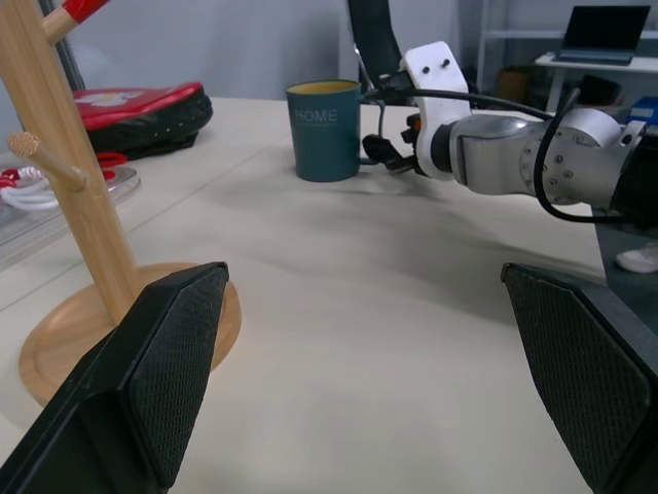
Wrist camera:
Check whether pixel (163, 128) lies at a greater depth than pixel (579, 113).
Yes
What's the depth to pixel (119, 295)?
Approximately 23.1 cm
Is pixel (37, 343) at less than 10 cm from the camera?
No
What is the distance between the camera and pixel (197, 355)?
Approximately 8.2 cm
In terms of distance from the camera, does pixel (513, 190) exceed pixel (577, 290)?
Yes
